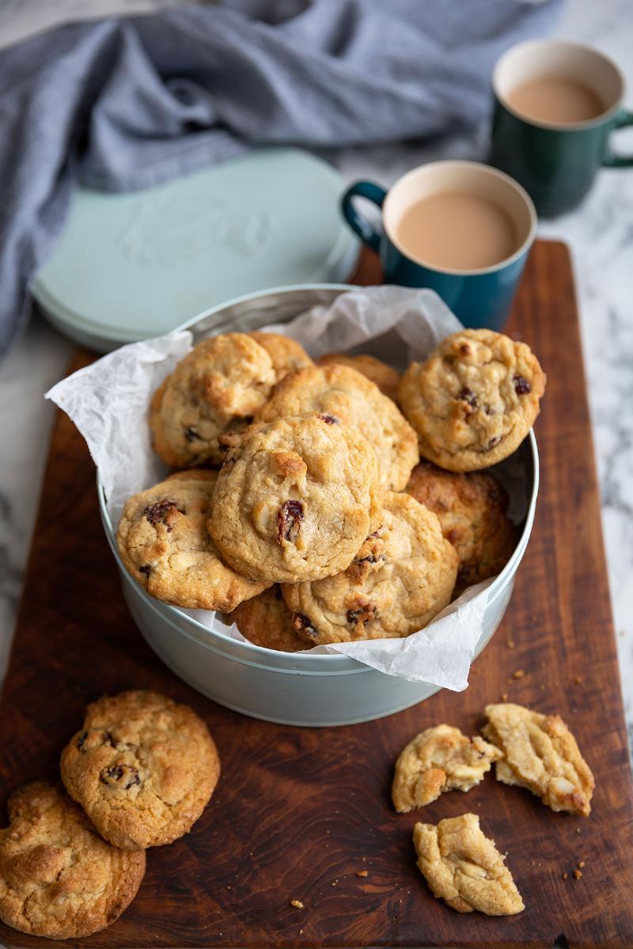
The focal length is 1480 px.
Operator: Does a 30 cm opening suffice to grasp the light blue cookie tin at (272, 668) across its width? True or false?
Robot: true
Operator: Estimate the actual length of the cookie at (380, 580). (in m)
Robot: 0.080 m
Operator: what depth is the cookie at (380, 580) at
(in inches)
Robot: 27.2 in
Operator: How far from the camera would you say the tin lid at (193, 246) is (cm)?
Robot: 91.5 cm
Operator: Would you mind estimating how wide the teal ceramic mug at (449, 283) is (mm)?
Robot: 78 mm
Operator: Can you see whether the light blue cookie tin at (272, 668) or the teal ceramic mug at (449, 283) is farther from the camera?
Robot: the teal ceramic mug
